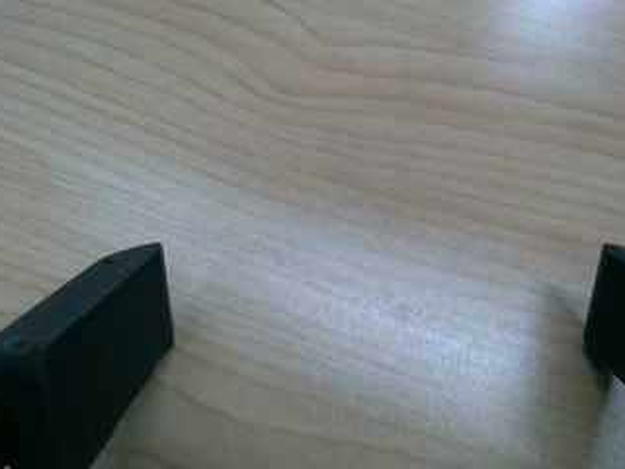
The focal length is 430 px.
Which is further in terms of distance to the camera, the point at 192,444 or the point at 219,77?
the point at 219,77

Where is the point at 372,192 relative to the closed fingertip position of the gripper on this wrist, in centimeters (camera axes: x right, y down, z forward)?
(0.0, -1.8, 0.2)

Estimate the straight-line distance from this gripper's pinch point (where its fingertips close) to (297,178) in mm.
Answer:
30

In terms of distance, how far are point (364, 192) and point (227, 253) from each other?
3.9 centimetres

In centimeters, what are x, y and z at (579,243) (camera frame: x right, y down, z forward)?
(6.8, 0.2, 10.3)

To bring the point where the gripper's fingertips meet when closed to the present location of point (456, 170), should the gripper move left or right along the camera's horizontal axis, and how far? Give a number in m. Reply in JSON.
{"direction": "right", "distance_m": 0.024}

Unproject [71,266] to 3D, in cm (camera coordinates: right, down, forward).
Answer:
(-6.0, 0.8, 10.9)

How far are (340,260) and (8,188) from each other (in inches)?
3.68

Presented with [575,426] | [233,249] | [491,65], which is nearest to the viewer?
[575,426]

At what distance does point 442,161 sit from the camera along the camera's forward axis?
0.116 metres

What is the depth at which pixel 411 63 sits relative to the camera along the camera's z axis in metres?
0.133

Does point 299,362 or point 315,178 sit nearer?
point 299,362

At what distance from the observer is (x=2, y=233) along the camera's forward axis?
0.115 m

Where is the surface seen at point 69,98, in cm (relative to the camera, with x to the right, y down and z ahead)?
(-7.4, -4.2, 13.5)

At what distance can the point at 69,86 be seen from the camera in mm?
137

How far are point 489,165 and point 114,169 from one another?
0.343 feet

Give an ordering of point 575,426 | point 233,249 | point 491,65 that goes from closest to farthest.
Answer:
point 575,426
point 233,249
point 491,65

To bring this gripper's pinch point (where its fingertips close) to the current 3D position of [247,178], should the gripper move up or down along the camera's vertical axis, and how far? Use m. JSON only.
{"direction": "up", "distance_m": 0.022}

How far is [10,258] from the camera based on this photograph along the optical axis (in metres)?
0.111

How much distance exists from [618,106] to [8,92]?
187 mm

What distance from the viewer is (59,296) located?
6.7 cm

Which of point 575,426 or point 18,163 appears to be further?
point 18,163

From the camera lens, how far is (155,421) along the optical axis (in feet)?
0.304

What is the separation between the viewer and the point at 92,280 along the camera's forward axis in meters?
0.071

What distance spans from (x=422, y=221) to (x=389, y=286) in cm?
2.0

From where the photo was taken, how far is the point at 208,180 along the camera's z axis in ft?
0.387
